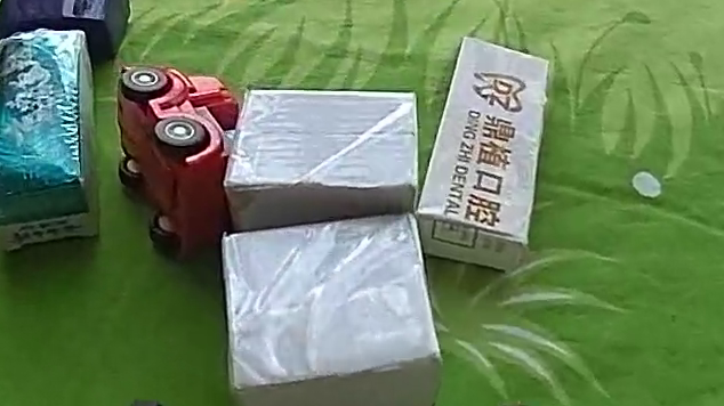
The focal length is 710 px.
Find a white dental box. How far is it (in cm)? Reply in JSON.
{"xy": [483, 152], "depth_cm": 19.6}
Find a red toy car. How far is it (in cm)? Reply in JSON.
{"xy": [177, 157], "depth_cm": 17.4}
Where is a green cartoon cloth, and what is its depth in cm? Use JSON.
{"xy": [723, 232], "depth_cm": 19.8}
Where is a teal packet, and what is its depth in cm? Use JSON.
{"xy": [38, 140], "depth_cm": 18.7}
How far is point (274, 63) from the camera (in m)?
0.246
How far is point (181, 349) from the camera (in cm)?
17.8
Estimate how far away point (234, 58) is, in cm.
24.8
